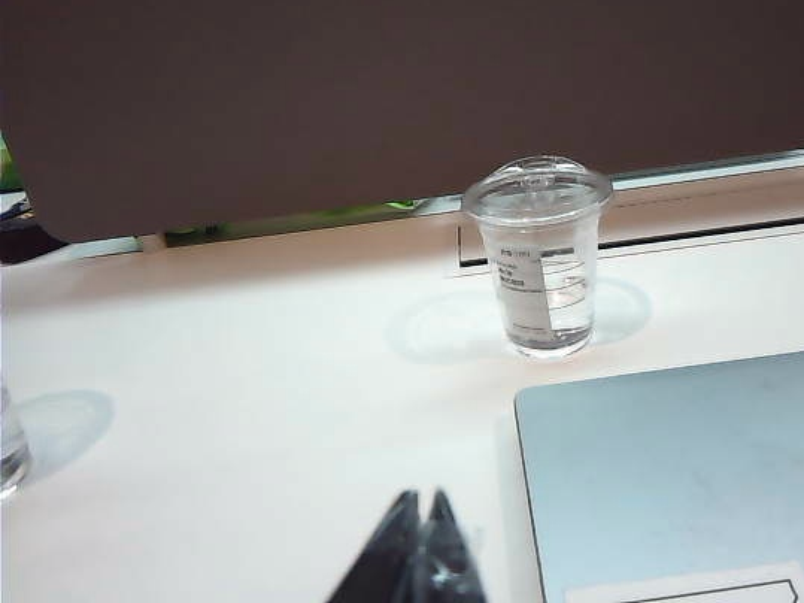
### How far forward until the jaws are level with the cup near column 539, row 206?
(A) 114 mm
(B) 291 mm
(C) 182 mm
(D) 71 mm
(B) 291 mm

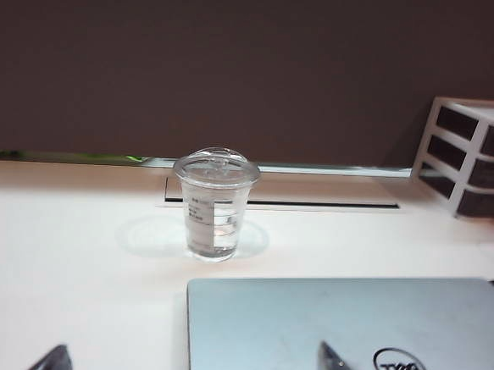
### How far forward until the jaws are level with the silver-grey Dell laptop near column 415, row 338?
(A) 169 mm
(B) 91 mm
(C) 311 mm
(A) 169 mm

